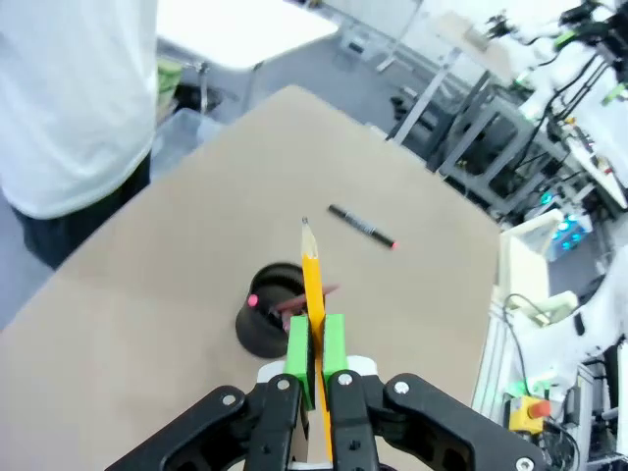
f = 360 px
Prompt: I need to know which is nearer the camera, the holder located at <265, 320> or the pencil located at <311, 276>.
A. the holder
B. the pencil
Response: B

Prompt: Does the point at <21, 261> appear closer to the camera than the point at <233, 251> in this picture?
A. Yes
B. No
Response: B

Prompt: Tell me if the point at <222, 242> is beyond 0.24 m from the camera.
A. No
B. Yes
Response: B

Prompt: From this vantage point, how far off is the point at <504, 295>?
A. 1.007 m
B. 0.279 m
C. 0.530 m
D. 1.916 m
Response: A

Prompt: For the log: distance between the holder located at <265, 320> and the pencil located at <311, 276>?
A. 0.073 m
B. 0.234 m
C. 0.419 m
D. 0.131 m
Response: B

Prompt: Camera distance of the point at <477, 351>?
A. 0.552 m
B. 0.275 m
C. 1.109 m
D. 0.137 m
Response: A

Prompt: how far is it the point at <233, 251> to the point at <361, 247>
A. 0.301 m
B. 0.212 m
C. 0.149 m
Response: B

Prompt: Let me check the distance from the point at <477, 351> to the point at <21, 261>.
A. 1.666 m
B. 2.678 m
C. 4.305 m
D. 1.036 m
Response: A

